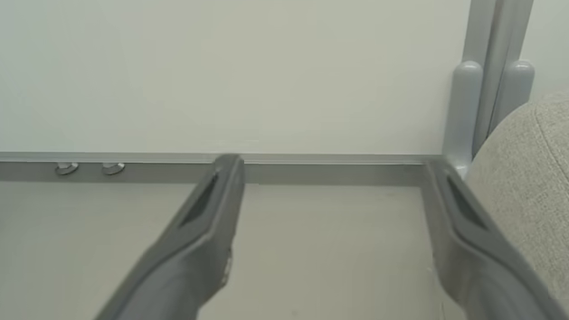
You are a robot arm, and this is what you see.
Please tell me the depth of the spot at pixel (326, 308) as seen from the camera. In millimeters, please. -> About 546 mm
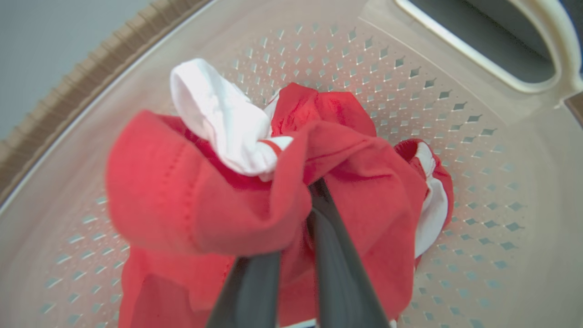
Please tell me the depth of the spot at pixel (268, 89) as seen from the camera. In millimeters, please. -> About 181 mm
